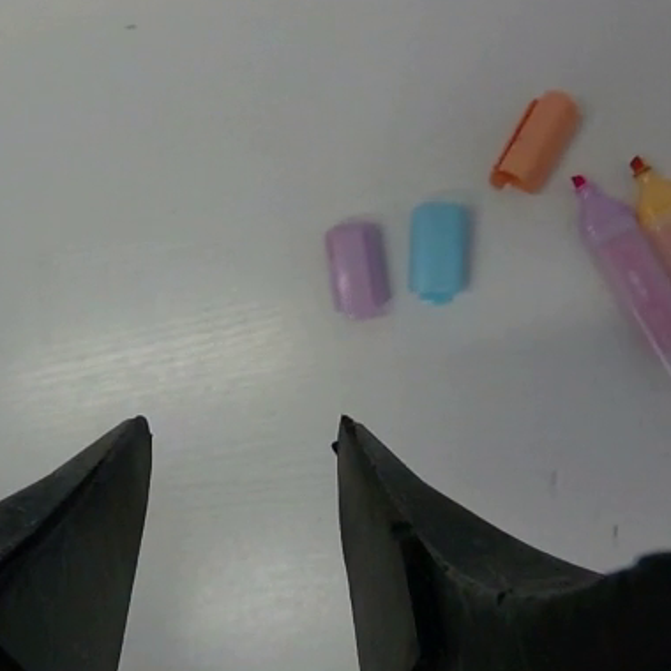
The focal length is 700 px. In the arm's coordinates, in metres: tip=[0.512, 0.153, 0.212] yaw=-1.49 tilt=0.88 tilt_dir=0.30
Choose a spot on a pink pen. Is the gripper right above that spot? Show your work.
Pink pen: at (641, 285)
Going straight down, the gripper lands at: (360, 382)
Offset right in the image ≈ 0.121 m
Offset up in the image ≈ 0.044 m
Image right, in the arm's axes = (cos(yaw), sin(yaw)) = (cos(-1.49), sin(-1.49)) = (0.081, -0.997)
Image up, in the arm's axes = (-sin(yaw), cos(yaw)) = (0.997, 0.081)
Move = offset right * image right + offset up * image up = 0.121 * (0.081, -0.997) + 0.044 * (0.997, 0.081) = (0.054, -0.117) m
Target = tip + move = (0.512, 0.153) + (0.054, -0.117) = (0.566, 0.036) m
Length of the move = sqrt(0.054^2 + (-0.117)^2) = 0.129 m
Lined up (within 0.02 m)? 0.129 >= 0.02, so no
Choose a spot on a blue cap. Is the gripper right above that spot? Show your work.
Blue cap: at (440, 223)
Going straight down, the gripper lands at: (360, 382)
Offset right in the image ≈ 0.038 m
Offset up in the image ≈ 0.072 m
Image right, in the arm's axes = (cos(yaw), sin(yaw)) = (cos(-1.49), sin(-1.49)) = (0.081, -0.997)
Image up, in the arm's axes = (-sin(yaw), cos(yaw)) = (0.997, 0.081)
Move = offset right * image right + offset up * image up = 0.038 * (0.081, -0.997) + 0.072 * (0.997, 0.081) = (0.075, -0.032) m
Target = tip + move = (0.512, 0.153) + (0.075, -0.032) = (0.587, 0.121) m
Length of the move = sqrt(0.075^2 + (-0.032)^2) = 0.082 m
Lined up (within 0.02 m)? 0.082 >= 0.02, so no
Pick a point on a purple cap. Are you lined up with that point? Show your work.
Purple cap: at (354, 244)
Going straight down, the gripper lands at: (360, 382)
Offset right in the image ≈ -0.001 m
Offset up in the image ≈ 0.064 m
Image right, in the arm's axes = (cos(yaw), sin(yaw)) = (cos(-1.49), sin(-1.49)) = (0.081, -0.997)
Image up, in the arm's axes = (-sin(yaw), cos(yaw)) = (0.997, 0.081)
Move = offset right * image right + offset up * image up = -0.001 * (0.081, -0.997) + 0.064 * (0.997, 0.081) = (0.064, 0.006) m
Target = tip + move = (0.512, 0.153) + (0.064, 0.006) = (0.576, 0.159) m
Length of the move = sqrt(0.064^2 + 0.006^2) = 0.064 m
Lined up (within 0.02 m)? 0.064 >= 0.02, so no
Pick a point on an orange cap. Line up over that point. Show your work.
Orange cap: at (546, 129)
Going straight down, the gripper lands at: (360, 382)
Offset right in the image ≈ 0.081 m
Offset up in the image ≈ 0.110 m
Image right, in the arm's axes = (cos(yaw), sin(yaw)) = (cos(-1.49), sin(-1.49)) = (0.081, -0.997)
Image up, in the arm's axes = (-sin(yaw), cos(yaw)) = (0.997, 0.081)
Move = offset right * image right + offset up * image up = 0.081 * (0.081, -0.997) + 0.110 * (0.997, 0.081) = (0.116, -0.072) m
Target = tip + move = (0.512, 0.153) + (0.116, -0.072) = (0.628, 0.081) m
Length of the move = sqrt(0.116^2 + (-0.072)^2) = 0.137 m
Lined up before the move (within 0.02 m)? 0.137 >= 0.02, so no
